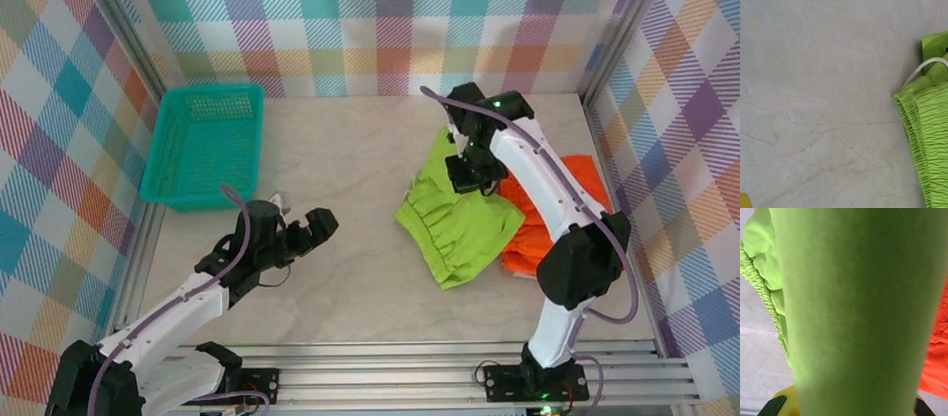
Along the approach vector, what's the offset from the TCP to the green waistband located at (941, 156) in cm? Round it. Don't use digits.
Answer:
eighteen centimetres
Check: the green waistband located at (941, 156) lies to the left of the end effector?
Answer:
no
